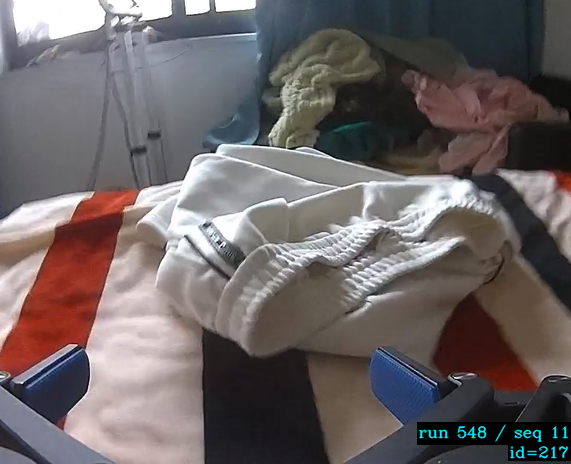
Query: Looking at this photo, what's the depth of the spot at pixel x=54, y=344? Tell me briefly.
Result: Depth: 0.377m.
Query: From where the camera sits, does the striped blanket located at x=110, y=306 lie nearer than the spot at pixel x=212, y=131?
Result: Yes.
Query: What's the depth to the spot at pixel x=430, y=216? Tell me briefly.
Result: 0.440m or so.
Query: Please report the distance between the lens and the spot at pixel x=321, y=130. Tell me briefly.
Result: About 1.325m from the camera.
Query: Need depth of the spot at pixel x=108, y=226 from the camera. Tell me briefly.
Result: Around 0.554m.
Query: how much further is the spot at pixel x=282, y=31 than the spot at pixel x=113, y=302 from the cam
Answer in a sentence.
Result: That's about 1.048m.
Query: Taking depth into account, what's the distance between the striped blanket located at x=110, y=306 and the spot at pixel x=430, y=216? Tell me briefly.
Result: Close to 0.353m.
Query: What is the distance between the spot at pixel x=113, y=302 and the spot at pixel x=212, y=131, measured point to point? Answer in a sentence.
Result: It comes to 1.145m.
